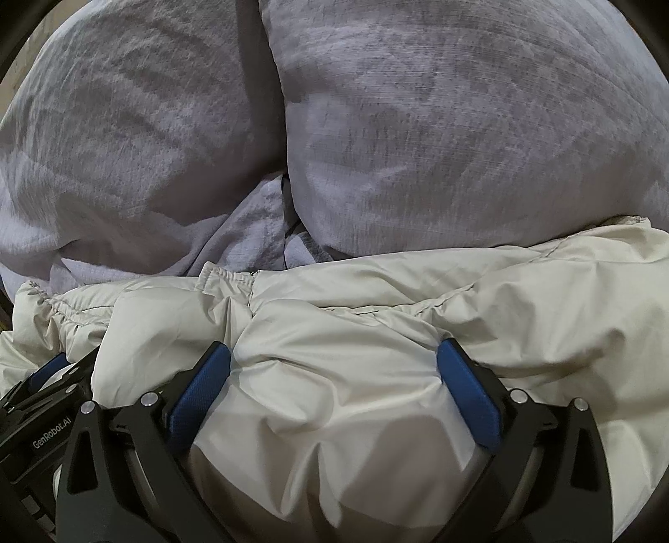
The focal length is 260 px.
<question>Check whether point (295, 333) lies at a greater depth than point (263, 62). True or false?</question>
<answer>false</answer>
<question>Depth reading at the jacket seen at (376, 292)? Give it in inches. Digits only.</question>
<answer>4.7</answer>
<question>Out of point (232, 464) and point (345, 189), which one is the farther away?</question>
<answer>point (345, 189)</answer>
